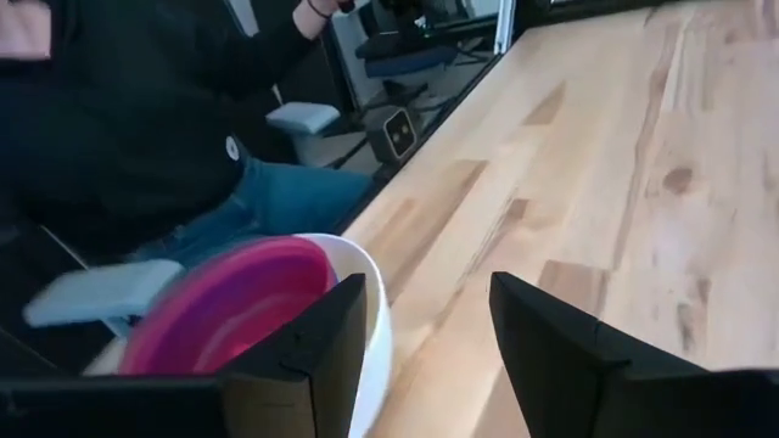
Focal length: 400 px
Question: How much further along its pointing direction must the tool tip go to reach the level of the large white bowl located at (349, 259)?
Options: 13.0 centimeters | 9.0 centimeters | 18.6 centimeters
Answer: 13.0 centimeters

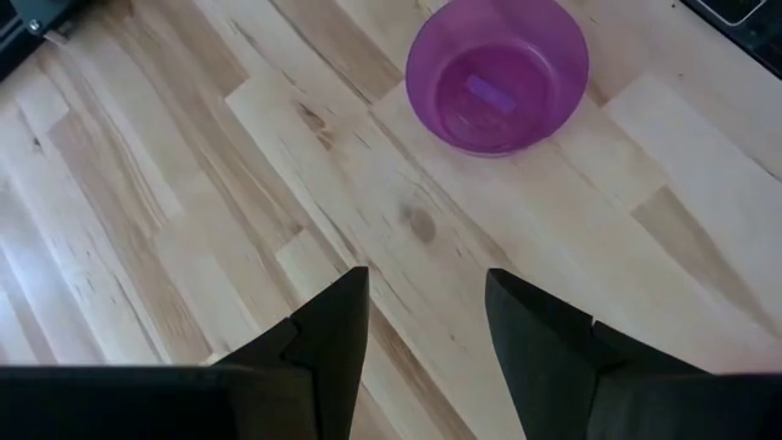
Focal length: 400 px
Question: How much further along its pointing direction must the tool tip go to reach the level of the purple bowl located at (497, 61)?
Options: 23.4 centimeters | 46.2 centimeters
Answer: 23.4 centimeters

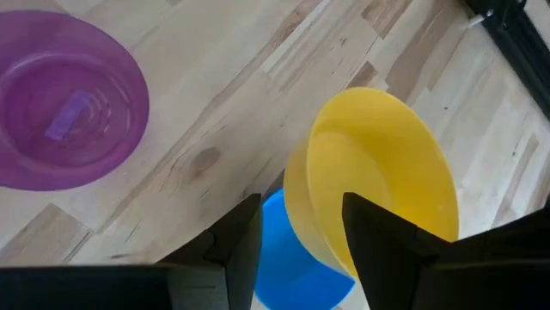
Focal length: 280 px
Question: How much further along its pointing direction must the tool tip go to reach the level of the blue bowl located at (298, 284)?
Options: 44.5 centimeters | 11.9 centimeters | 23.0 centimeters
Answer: 11.9 centimeters

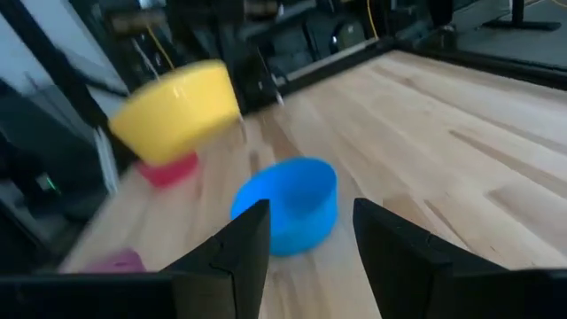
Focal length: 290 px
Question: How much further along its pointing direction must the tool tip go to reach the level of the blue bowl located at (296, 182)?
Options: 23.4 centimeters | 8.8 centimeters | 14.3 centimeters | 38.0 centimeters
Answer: 23.4 centimeters

